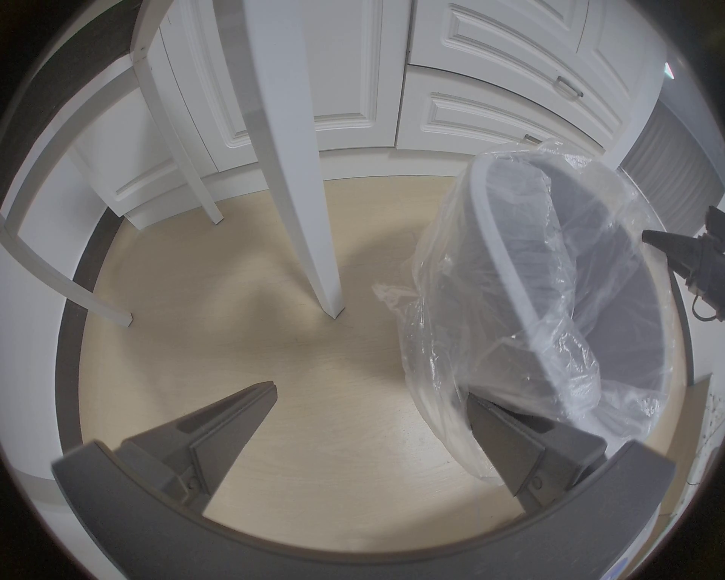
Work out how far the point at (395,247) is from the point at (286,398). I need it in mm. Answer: 316mm
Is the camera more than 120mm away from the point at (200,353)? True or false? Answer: true
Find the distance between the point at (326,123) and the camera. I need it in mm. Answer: 308mm
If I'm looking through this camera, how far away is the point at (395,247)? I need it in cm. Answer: 36.3cm
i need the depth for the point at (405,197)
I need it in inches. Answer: 16.7in
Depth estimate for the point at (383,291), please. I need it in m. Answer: 0.319m
